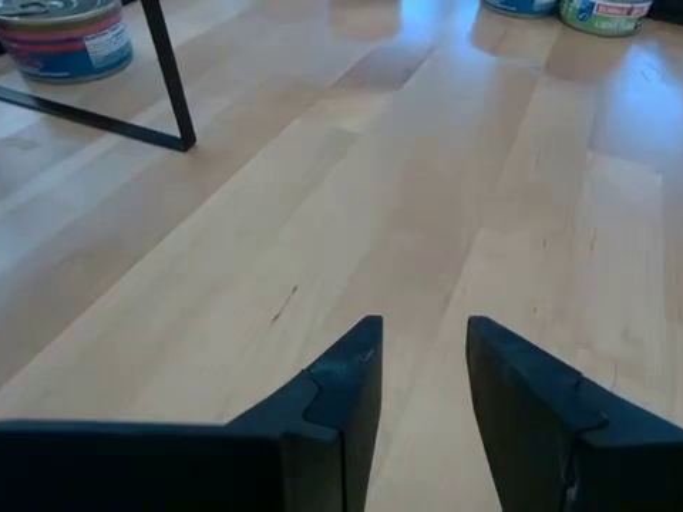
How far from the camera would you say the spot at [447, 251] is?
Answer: 0.230 m
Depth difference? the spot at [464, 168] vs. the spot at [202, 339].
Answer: 0.084 m
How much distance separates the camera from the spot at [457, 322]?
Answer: 0.200 m
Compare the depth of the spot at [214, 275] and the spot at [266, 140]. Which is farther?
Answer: the spot at [266, 140]
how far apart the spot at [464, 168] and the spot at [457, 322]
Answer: 0.117 m
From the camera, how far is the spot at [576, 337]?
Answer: 0.194 m
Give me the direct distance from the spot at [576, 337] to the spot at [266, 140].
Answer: 0.212 m
